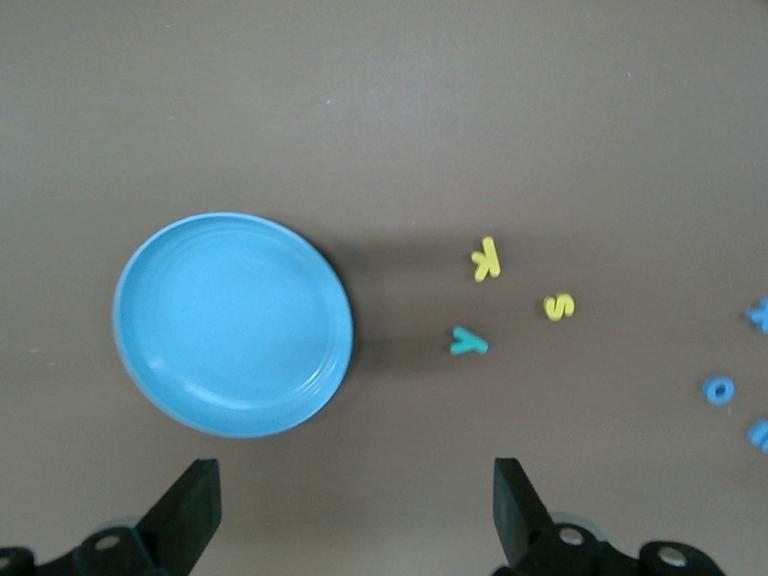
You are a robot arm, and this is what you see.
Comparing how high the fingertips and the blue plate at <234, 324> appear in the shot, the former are lower.
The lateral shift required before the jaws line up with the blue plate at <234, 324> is 12.4 centimetres left.
